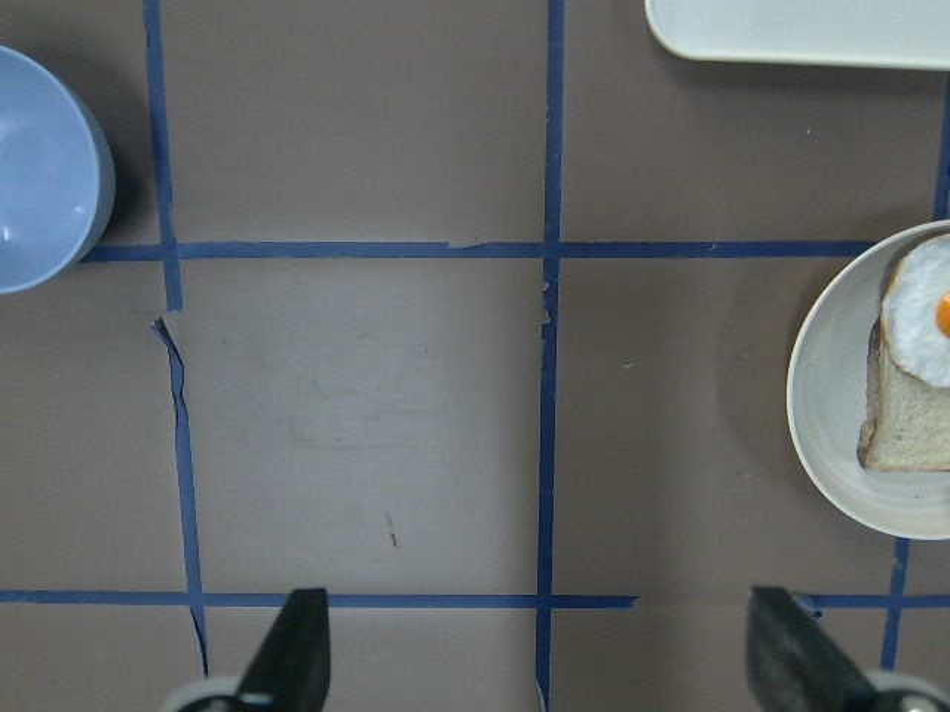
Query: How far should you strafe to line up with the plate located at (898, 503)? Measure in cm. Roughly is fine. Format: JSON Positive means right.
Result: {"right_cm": 26}
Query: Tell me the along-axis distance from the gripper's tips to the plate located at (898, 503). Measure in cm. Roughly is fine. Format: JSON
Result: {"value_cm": 28}
